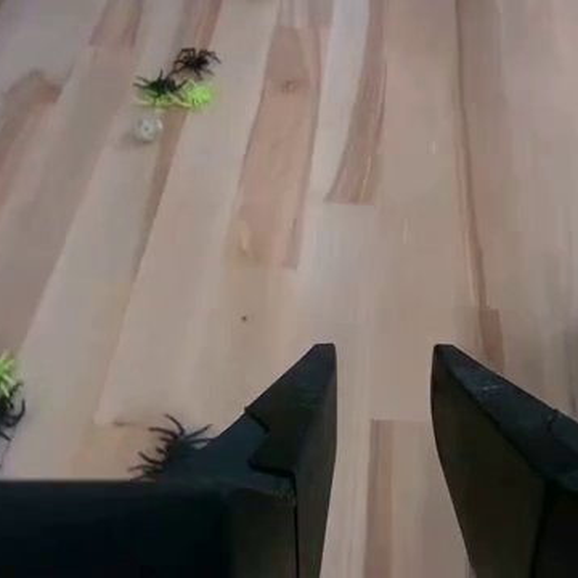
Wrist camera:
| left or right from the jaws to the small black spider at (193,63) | Left. |
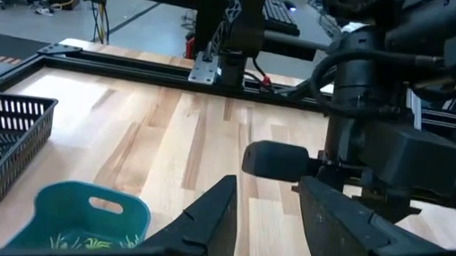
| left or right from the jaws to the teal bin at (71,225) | Left. |
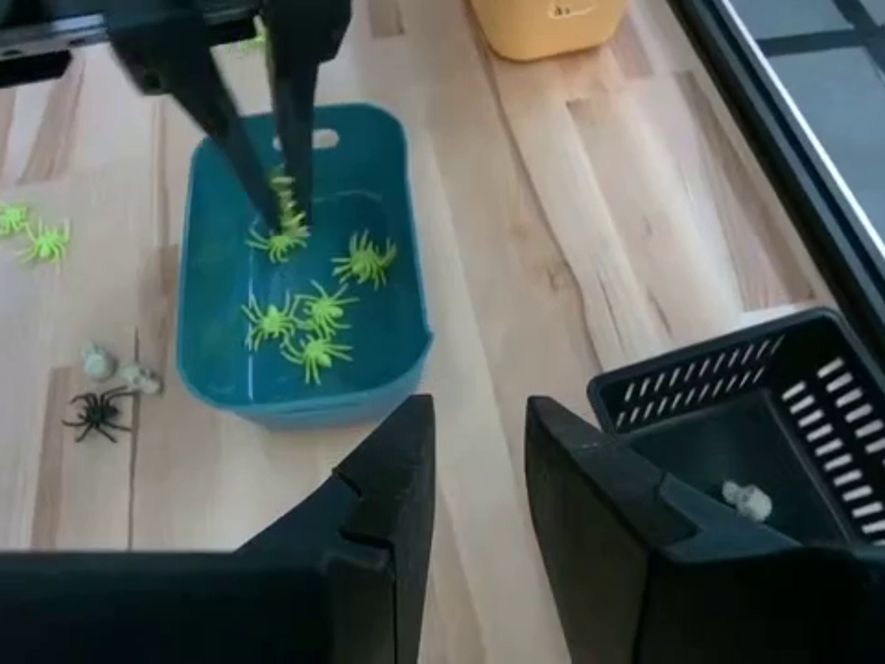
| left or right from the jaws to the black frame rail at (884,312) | Right. |
